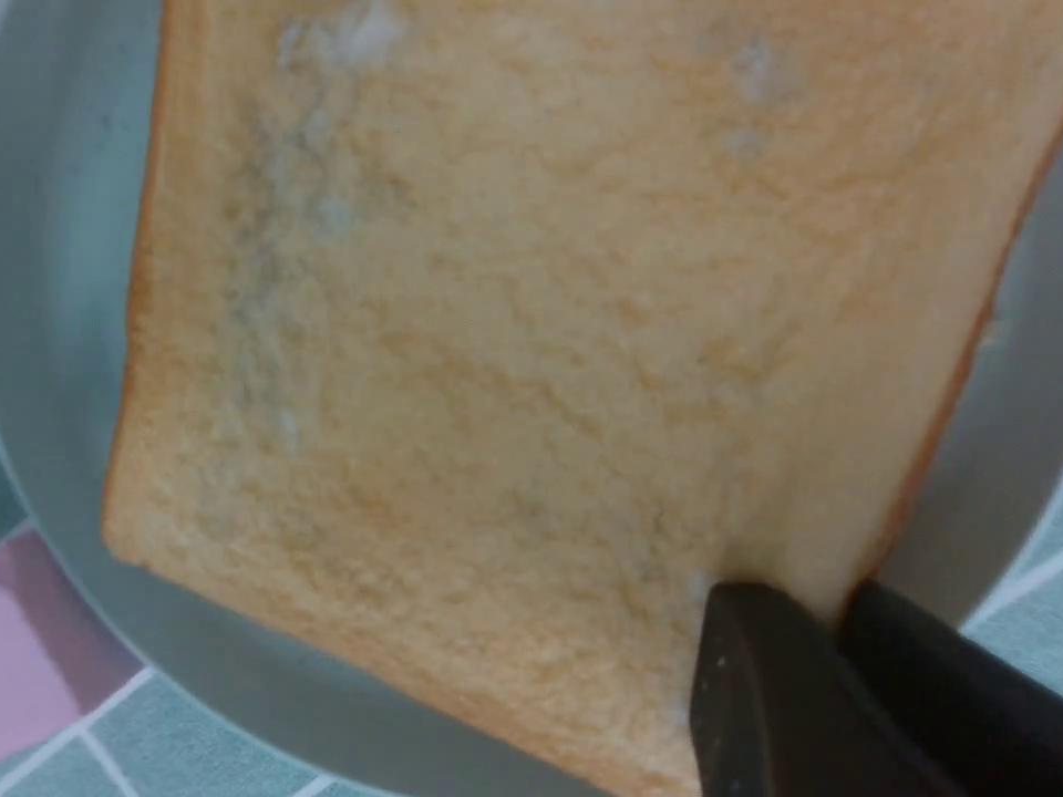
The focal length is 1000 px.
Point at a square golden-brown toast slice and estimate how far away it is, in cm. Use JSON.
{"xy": [491, 366], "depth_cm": 12.2}
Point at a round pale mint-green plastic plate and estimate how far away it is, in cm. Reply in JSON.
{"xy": [38, 333], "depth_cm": 19.2}
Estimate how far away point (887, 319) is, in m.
0.102
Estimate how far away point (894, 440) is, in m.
0.103
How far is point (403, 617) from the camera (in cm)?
13.2
